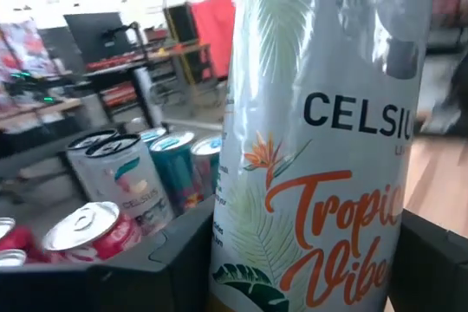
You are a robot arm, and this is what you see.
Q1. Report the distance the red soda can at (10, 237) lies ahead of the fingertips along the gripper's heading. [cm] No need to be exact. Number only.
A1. 10

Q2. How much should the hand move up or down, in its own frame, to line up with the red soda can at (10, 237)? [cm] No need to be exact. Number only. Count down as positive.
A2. 8

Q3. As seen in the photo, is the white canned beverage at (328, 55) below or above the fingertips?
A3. above

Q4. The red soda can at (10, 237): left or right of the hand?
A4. left

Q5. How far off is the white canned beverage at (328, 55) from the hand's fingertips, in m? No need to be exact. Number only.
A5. 0.06

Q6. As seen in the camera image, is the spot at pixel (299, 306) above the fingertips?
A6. no

